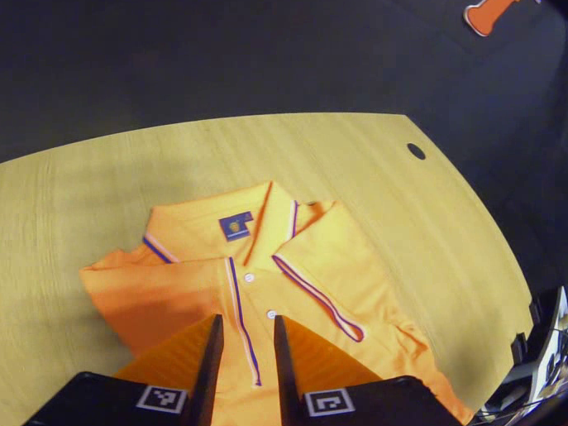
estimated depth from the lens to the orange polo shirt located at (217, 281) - 24.5 cm
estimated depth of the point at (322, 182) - 37.2 cm
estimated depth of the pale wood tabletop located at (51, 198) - 22.8 cm
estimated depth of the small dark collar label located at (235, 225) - 29.0 cm
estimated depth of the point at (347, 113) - 51.1 cm
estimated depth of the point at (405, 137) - 54.3 cm
